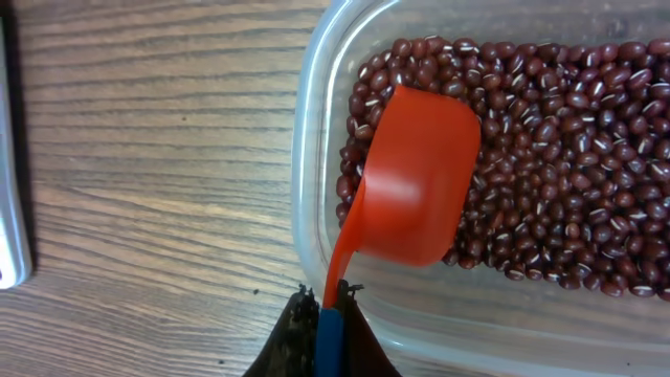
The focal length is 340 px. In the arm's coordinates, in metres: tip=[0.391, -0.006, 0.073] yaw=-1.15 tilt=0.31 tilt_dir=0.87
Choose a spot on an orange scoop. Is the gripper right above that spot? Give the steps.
Orange scoop: pixel (401, 223)
Spot straight below the gripper: (354, 232)
Offset right in the image: about 0.020 m
Offset up in the image: about 0.018 m
Image right, in the arm's axes = (cos(yaw), sin(yaw)) = (cos(-1.15), sin(-1.15)) = (0.408, -0.913)
Image up, in the arm's axes = (-sin(yaw), cos(yaw)) = (0.913, 0.408)
Move = offset right * image right + offset up * image up = 0.020 * (0.408, -0.913) + 0.018 * (0.913, 0.408) = (0.025, -0.011) m
Target = tip + move = (0.391, -0.006) + (0.025, -0.011) = (0.416, -0.017) m
Distance to move = sqrt(0.025^2 + (-0.011)^2) = 0.027 m
Lined up (within 0.02 m)? 0.027 >= 0.02, so no
